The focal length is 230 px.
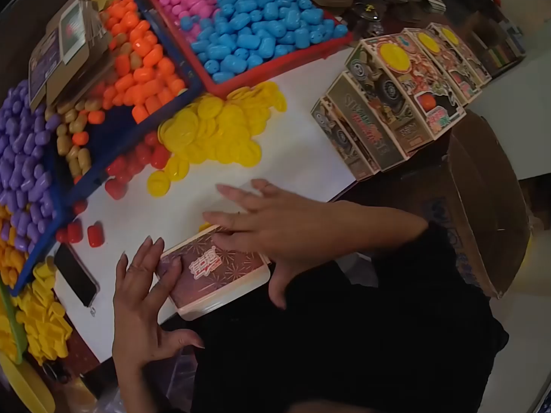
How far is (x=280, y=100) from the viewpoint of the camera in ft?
1.49

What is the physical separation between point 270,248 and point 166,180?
12.63 inches

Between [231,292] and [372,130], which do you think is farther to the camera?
[372,130]

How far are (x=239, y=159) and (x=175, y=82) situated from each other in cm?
21.7

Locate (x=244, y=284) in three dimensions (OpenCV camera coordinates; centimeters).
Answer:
(-3.6, 8.7, 24.8)

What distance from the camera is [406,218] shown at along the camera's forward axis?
0.823 ft

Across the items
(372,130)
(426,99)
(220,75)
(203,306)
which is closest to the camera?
(203,306)

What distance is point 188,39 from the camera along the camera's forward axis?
428mm

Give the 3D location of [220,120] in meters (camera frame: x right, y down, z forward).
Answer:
(-0.109, -0.164, 0.420)

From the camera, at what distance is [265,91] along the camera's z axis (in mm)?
454

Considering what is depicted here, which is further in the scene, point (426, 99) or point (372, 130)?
point (372, 130)

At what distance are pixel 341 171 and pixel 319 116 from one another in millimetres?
125

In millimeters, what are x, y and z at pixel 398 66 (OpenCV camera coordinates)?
(173, -205, 258)

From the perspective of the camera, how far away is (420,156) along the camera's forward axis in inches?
22.82

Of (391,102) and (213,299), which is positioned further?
(391,102)

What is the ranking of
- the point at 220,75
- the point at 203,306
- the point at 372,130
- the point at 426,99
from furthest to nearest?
the point at 220,75 → the point at 372,130 → the point at 426,99 → the point at 203,306

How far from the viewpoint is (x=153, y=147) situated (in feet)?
1.30

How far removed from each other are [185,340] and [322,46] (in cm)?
57.6

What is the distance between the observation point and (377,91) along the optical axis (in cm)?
29.9

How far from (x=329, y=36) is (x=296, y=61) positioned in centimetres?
11.3

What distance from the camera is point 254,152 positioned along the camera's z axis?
1.440ft

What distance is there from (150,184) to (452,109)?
1.837ft

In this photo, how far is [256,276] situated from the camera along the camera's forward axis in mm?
251
